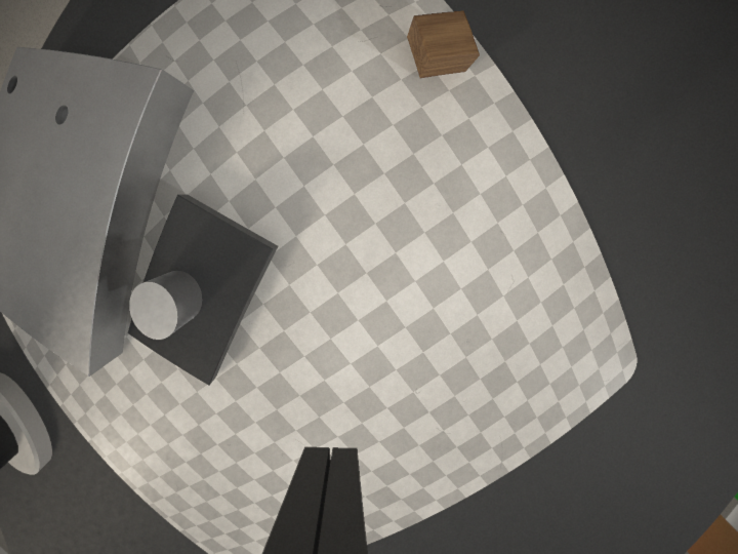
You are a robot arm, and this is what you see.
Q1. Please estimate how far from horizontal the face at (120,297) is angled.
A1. About 90 deg.

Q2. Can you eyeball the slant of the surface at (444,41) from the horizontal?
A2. About 0 deg.

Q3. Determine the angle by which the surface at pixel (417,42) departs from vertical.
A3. About 1 deg.

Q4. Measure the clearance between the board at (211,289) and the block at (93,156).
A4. About 8 mm.

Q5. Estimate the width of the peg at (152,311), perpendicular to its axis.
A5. About 24 mm.

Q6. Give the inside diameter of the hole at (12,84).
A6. About 11 mm.

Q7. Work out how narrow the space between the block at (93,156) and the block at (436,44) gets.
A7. About 105 mm.

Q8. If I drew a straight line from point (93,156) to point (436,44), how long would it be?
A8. About 152 mm.

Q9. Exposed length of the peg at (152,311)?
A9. About 25 mm.

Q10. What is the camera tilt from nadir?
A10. About 11 deg.

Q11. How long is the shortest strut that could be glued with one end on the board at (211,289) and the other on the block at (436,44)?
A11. About 102 mm.

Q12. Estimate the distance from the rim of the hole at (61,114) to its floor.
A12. About 4 mm.

